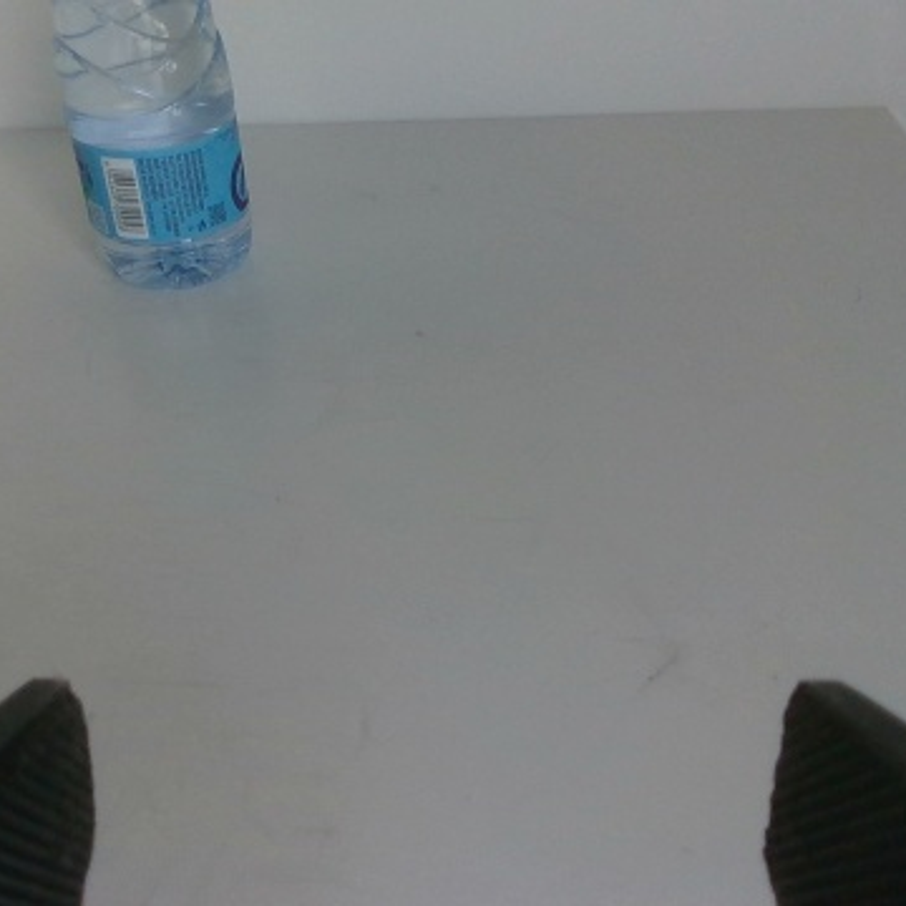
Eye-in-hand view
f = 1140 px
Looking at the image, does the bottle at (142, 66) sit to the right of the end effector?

No.

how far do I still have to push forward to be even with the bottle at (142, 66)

13.3 in.

